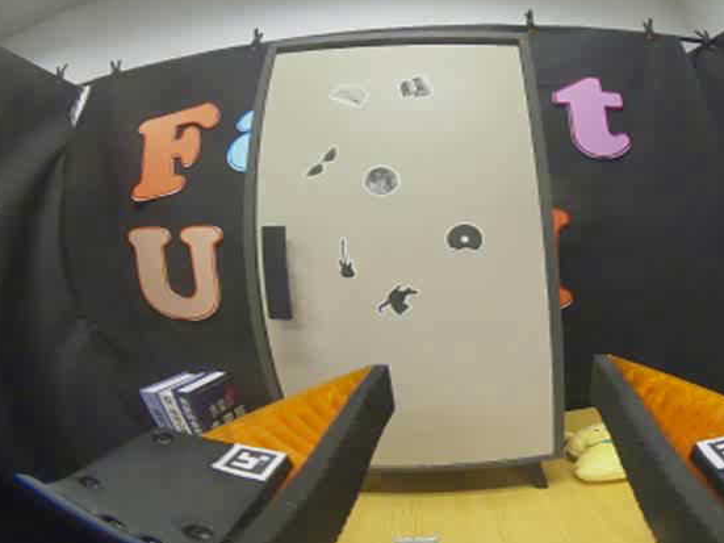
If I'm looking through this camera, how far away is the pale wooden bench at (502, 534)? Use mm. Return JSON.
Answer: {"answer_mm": 508}
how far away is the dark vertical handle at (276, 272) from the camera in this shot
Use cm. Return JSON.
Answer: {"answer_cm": 62.2}
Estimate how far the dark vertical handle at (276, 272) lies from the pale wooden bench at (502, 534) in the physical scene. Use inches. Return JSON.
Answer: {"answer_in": 21.8}
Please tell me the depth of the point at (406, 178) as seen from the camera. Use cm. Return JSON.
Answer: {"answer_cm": 59.8}
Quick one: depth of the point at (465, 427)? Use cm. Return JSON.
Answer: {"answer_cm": 62.0}
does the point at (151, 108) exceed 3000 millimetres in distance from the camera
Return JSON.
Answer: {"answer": false}
